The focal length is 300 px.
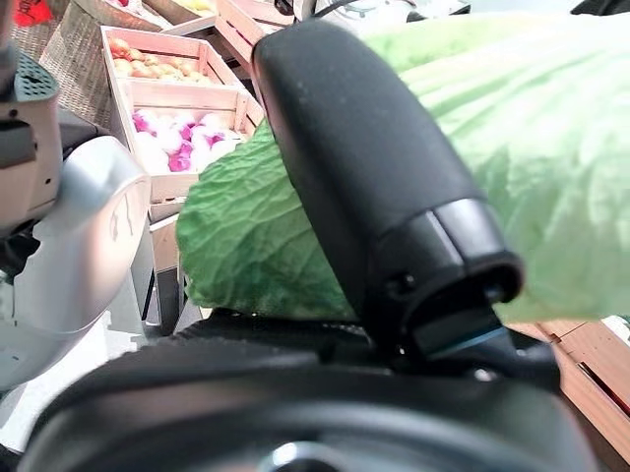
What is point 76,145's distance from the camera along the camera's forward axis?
0.19m

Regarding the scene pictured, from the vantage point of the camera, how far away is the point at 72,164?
188mm

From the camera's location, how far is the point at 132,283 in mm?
899

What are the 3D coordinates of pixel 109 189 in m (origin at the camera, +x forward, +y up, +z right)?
(0.205, 0.029, -0.140)

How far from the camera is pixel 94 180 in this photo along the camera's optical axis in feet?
0.65

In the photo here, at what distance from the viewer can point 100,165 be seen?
0.663ft

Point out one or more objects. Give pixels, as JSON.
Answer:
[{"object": "green leaves", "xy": [552, 147]}]

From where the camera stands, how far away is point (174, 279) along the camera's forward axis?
2.292 feet

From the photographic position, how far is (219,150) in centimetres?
86.1

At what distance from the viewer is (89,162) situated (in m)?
0.20

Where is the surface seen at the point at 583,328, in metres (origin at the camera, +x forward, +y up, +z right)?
(0.401, -0.132, 0.363)
